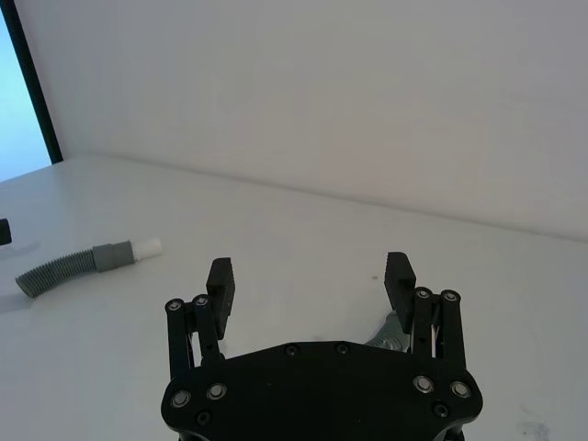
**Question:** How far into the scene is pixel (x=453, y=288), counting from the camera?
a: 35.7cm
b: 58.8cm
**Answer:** a

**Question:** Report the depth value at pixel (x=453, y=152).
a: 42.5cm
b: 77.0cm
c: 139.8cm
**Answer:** a

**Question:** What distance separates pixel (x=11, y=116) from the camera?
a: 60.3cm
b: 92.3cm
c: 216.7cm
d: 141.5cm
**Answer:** a

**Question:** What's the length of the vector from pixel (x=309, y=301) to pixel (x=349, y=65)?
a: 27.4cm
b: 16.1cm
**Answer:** a

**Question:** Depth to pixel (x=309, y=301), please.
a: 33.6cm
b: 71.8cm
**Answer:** a

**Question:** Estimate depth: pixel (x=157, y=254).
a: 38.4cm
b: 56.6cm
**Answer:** a

